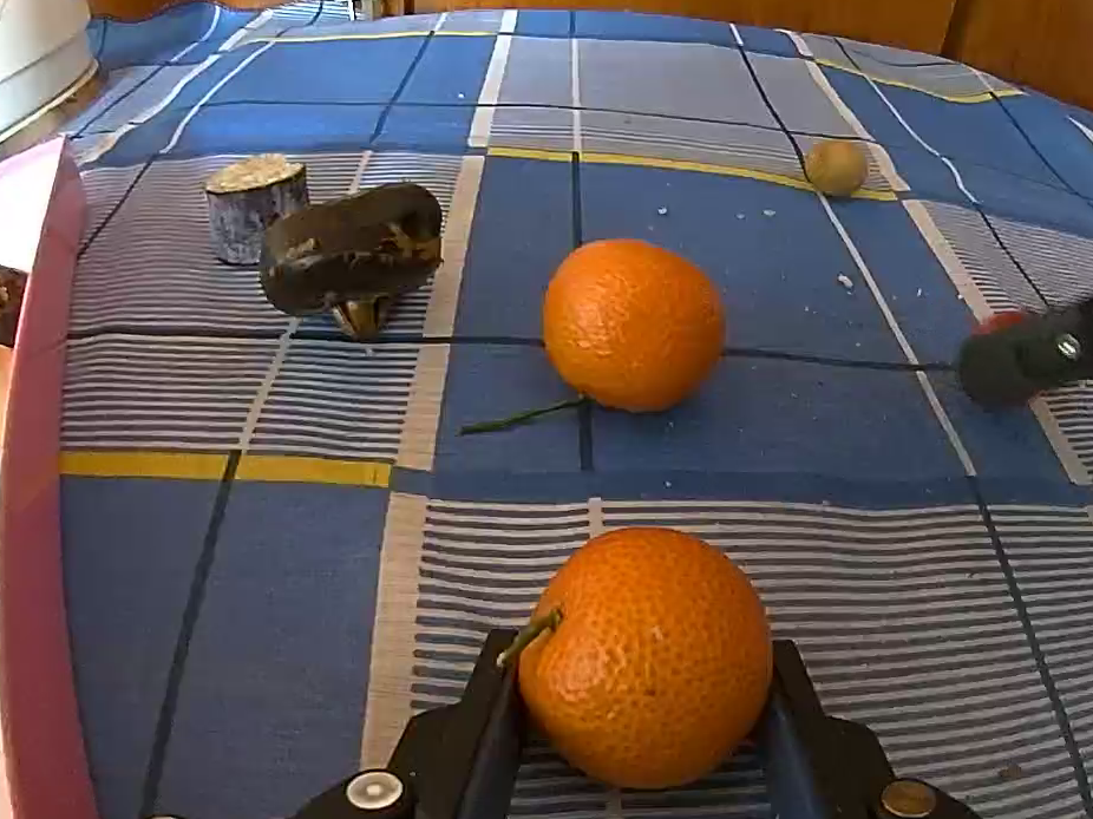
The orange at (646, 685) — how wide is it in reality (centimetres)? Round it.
roughly 3 cm
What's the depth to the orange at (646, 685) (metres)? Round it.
roughly 0.09 m
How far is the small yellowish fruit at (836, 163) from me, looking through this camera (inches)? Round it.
roughly 10 in
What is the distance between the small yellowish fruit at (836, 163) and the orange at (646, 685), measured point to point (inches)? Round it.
roughly 9 in
